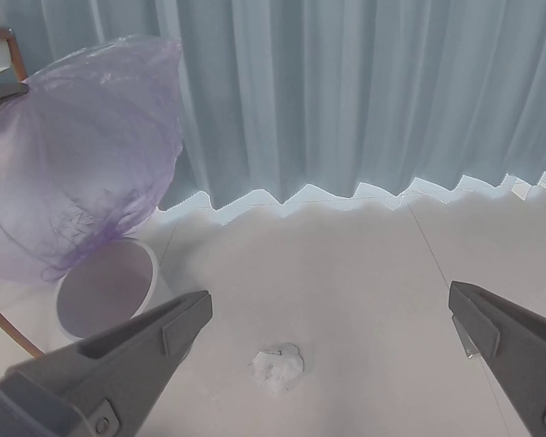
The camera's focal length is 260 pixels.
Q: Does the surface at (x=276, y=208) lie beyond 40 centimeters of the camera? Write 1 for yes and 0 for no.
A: 1
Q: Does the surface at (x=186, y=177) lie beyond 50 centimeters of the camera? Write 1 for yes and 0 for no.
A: 1
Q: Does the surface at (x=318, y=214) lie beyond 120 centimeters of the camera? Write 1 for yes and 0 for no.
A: 0
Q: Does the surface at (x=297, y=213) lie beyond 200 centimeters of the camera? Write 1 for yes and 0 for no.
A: 0
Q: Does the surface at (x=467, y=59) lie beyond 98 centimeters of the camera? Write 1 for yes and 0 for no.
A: 0
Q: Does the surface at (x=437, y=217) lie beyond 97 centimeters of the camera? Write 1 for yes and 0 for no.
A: 0
